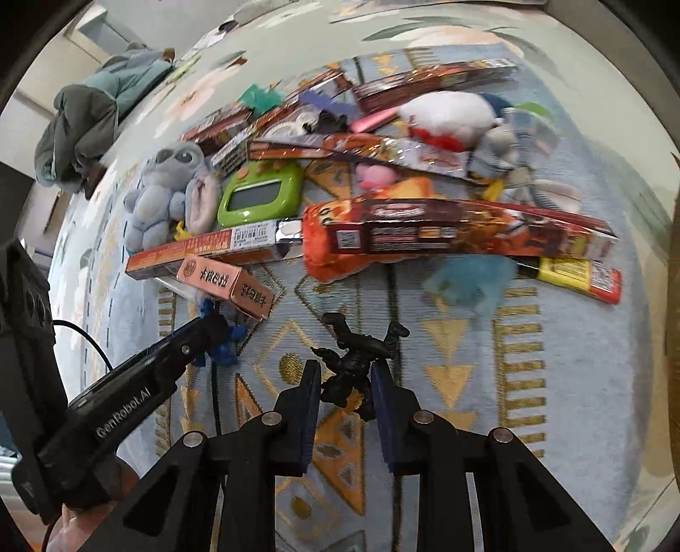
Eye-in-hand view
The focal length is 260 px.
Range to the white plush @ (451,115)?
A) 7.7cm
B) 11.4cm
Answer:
B
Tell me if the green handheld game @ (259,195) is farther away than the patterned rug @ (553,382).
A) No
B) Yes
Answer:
B
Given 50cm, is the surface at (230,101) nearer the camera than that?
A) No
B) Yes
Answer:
B
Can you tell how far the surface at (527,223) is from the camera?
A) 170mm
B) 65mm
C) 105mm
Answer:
C
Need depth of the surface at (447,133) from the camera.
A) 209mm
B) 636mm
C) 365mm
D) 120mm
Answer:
D
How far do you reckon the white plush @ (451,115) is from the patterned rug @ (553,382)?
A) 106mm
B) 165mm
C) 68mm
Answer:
B
